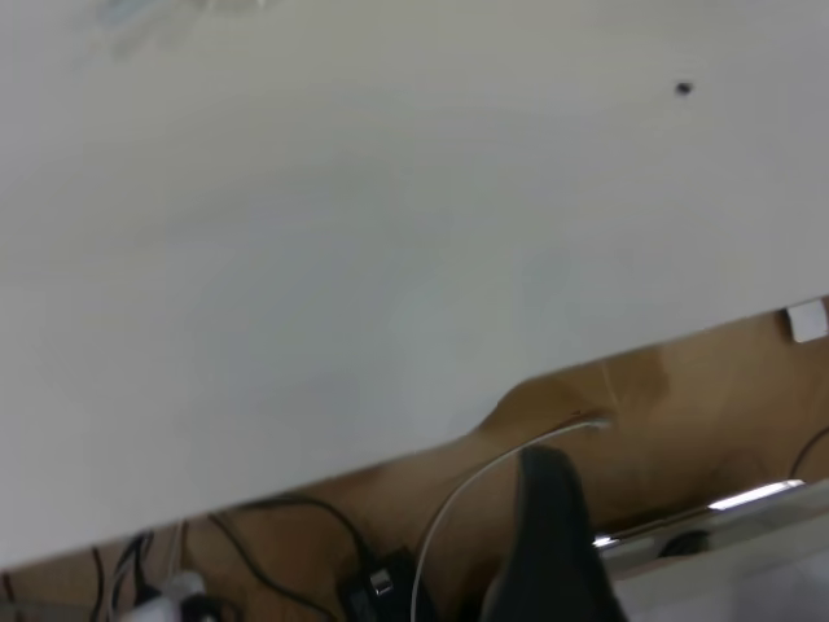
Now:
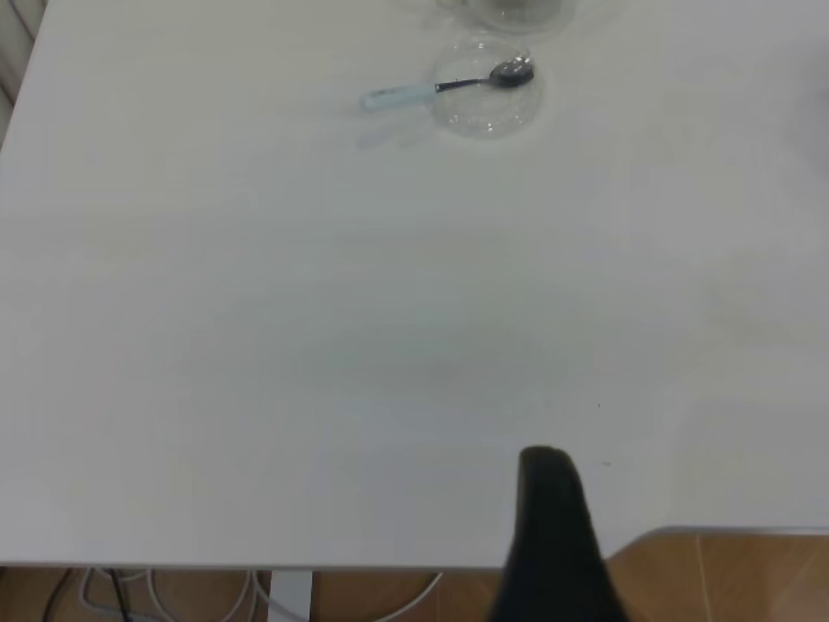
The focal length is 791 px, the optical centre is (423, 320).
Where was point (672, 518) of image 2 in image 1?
[532, 371]
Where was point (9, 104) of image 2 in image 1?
out of view
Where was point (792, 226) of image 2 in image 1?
[599, 36]
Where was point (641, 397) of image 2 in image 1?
[483, 261]
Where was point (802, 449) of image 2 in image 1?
[637, 272]
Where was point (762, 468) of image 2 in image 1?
[604, 301]
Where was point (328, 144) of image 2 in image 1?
[84, 52]
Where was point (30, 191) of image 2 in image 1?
out of view
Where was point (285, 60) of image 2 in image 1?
out of view
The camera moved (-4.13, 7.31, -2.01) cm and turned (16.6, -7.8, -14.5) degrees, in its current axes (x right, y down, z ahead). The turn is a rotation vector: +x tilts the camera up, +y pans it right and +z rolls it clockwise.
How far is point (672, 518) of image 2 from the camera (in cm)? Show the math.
Match in image 1: (532, 371)
Lens distortion: small
Without the rotation = (532, 371) rotated by (-16.6, 7.8, 14.5) degrees = (607, 659)
Disparity in y = 659 − 518 = 141 px
Pixels from centre = 659 − 320 = 339 px
Depth = (focal length × move down − pixels from centre × move ahead) ÷ disparity = (791 × 7.31 − 339 × (-2.01)) ÷ 141 = (5782.21 − (-681.39)) ÷ 141 = 6463.6 ÷ 141 = 45.8 cm
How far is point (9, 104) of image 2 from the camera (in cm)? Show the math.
Match in image 1: out of view, so can't triangulate
Depth ≈ 62.2 cm
